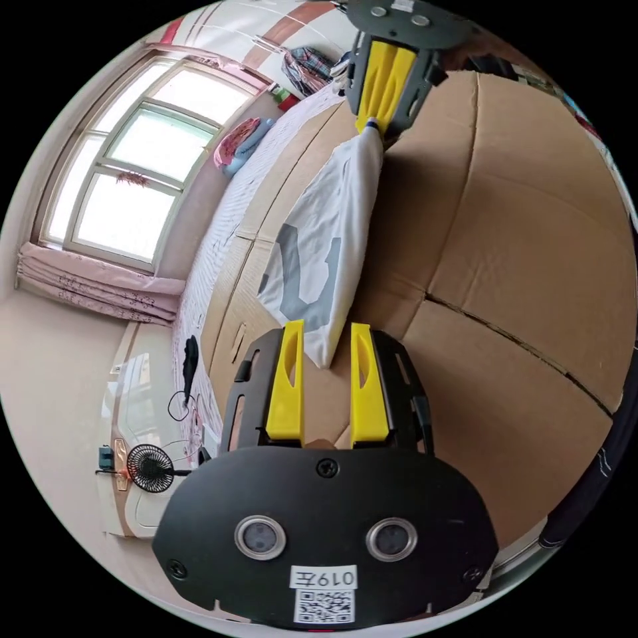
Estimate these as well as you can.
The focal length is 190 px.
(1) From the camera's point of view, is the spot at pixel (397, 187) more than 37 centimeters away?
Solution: No
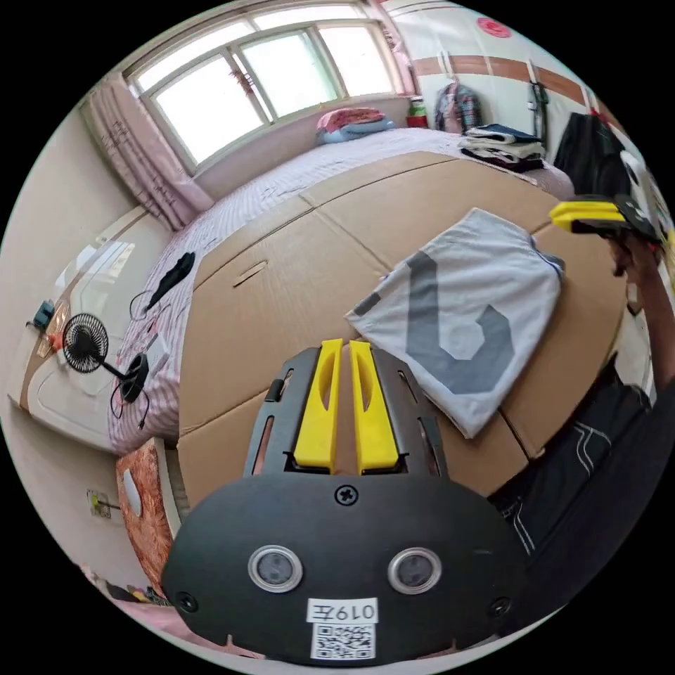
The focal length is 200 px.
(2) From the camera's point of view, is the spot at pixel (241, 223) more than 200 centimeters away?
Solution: No
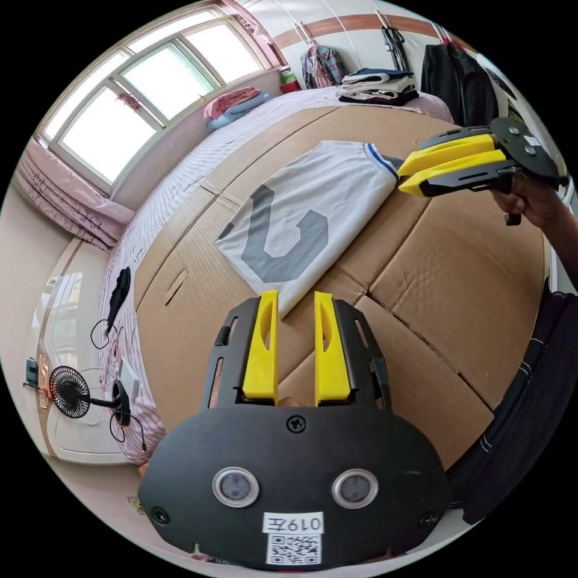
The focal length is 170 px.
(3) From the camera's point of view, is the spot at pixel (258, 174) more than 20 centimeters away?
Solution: Yes
